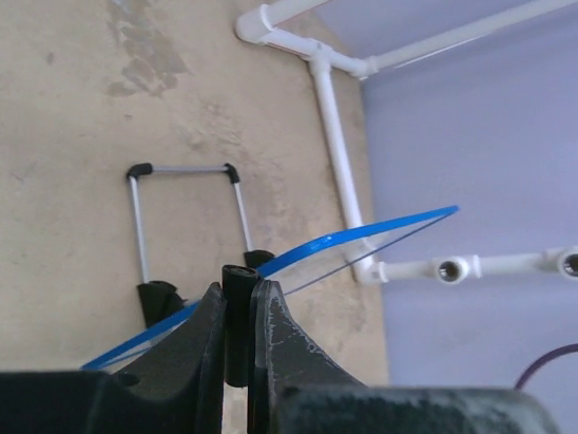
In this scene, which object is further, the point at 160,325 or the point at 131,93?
the point at 131,93

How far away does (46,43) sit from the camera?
1.113ft

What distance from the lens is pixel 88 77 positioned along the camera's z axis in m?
0.367

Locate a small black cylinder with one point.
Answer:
[239, 316]

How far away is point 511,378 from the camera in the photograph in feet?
2.376

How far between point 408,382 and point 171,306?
1.925 feet

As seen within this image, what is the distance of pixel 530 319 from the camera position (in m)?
0.728

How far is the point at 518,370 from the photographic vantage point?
0.722 m

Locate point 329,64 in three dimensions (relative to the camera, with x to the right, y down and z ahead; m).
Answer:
(0.066, -0.250, 0.746)

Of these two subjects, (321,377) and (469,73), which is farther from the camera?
(469,73)

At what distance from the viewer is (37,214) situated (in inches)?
12.23

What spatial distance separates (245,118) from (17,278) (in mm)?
329

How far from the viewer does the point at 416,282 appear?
841 mm

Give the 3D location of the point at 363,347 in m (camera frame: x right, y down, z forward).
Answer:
(0.115, 0.204, 0.713)

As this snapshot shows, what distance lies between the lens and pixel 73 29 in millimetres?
362

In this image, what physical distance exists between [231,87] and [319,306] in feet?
1.013

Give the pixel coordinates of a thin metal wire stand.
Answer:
(181, 221)

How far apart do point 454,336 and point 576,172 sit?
0.330m

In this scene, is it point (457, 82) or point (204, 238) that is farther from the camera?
point (457, 82)
